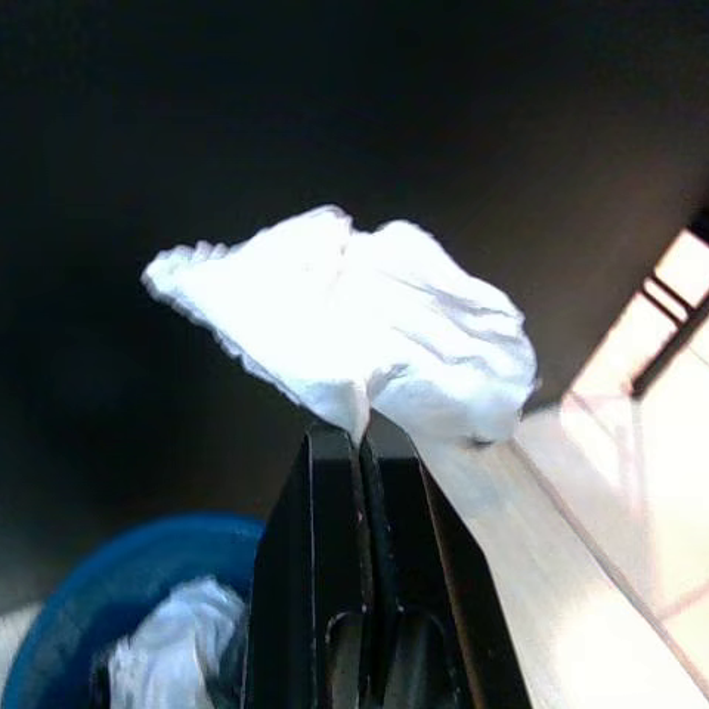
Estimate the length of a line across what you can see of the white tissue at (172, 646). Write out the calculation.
Actual span: about 8.9 cm
Opposite edges: (134, 634), (218, 661)
Span in the image = sqrt((218 - 134)^2 + (661 - 634)^2) = 88 px
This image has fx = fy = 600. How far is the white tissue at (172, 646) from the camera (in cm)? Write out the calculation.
Depth = focal length * actual span / span in the image = 600 * 8.9 / 88 = 60.7 cm
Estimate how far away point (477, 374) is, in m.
0.123
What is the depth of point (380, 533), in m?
0.072
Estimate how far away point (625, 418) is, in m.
1.012
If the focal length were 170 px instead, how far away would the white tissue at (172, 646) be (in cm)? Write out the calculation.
Depth = focal length * actual span / span in the image = 170 * 8.9 / 88 = 17.2 cm
